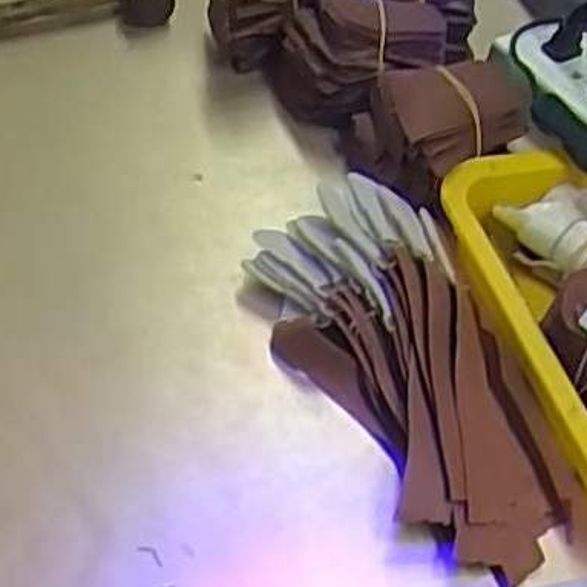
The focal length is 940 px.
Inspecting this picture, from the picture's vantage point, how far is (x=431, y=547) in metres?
0.430

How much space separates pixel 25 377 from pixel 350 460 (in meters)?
0.171

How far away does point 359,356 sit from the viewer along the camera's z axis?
0.486 m

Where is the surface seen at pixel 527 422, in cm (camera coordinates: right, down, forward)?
(12.3, 6.8, 49.5)

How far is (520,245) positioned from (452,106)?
0.091 m

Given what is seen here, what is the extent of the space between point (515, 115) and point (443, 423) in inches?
8.63

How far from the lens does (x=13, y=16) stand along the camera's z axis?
66.1cm

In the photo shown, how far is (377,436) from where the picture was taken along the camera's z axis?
0.472 metres

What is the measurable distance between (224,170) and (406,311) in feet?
0.554

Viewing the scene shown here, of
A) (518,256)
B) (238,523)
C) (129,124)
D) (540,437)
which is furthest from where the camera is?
(129,124)

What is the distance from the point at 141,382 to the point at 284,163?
18.6 cm

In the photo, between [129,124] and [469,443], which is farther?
[129,124]

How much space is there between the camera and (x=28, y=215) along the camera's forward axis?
1.833ft

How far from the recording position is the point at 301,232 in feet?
1.744

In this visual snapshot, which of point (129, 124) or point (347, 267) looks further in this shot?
point (129, 124)

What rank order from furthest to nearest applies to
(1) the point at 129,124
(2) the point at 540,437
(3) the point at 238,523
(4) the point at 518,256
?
1. (1) the point at 129,124
2. (4) the point at 518,256
3. (2) the point at 540,437
4. (3) the point at 238,523

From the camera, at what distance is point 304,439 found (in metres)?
0.470

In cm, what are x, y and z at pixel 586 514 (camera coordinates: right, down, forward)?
(14.1, 10.7, 45.6)

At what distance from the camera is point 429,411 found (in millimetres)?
454

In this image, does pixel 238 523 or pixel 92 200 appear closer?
pixel 238 523

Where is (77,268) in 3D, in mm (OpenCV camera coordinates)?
(-123, -14, 535)

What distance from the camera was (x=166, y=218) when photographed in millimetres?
565

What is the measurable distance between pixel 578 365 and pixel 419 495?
0.351 feet
